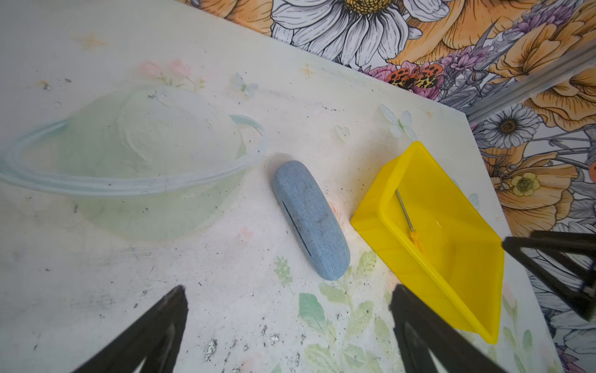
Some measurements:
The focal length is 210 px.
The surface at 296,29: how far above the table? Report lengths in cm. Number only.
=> 2.5
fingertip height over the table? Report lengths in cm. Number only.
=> 17.6
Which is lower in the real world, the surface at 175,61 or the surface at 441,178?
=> surface at 175,61
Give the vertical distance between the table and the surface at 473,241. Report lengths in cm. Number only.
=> 4.1
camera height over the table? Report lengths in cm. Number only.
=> 27.4
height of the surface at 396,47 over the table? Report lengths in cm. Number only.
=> 7.1
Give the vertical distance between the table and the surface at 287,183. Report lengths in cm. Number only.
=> 3.2
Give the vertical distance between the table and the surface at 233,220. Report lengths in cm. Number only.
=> 0.0
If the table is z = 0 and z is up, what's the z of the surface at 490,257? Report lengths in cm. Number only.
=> 5.9
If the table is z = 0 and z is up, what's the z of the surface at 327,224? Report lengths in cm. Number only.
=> 3.5
